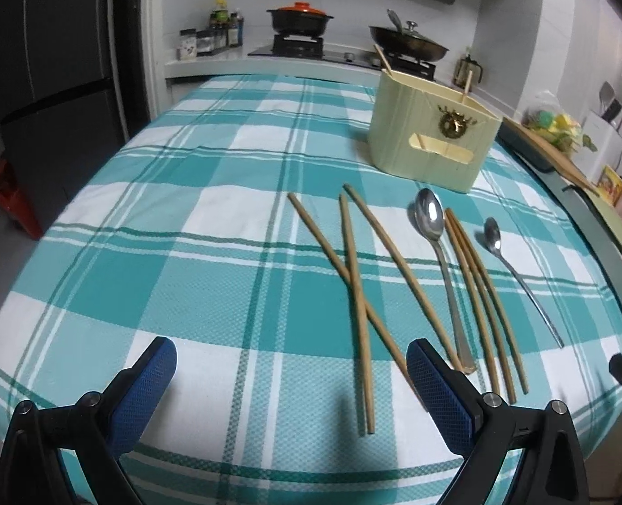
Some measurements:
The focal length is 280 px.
Can you tell me whether the single chopstick at (407,270) or the small spoon at (494,236) is closer to the camera? Use a full sentence.
Between the single chopstick at (407,270) and the small spoon at (494,236), the one that comes first in depth is the single chopstick.
the big spoon at (431,225) vs the spot at (128,345), which is further away
Use a full sentence.
Of the big spoon at (431,225) and the spot at (128,345), the one with the larger depth is the big spoon at (431,225).
Depth reading at the spot at (483,184)? Roughly is fine. Use a full sentence.
The spot at (483,184) lies at roughly 39 cm from the camera.
The spot at (405,224) and the spot at (406,142): distance? Roughly is fine. Use a full sentence.
The distance from the spot at (405,224) to the spot at (406,142) is 11 cm.
How far is the spot at (406,142) from where the picture was taken? Roughly is fine. Tell me briefly.
The depth of the spot at (406,142) is 31 cm.
How far away from the viewer does the spot at (349,376) sit? Roughly is fine. Use a full sentence.
From where the picture was taken, the spot at (349,376) is about 16 cm away.
how far past the spot at (405,224) is the spot at (466,57), depth-wise
Roughly is fine. Use a full sentence.
Along the optical axis, the spot at (466,57) lies beyond the spot at (405,224) by 63 cm.
Say the depth of the spot at (142,345). Roughly is fine. Use a full sentence.
Looking through the camera, the spot at (142,345) is about 15 cm away.
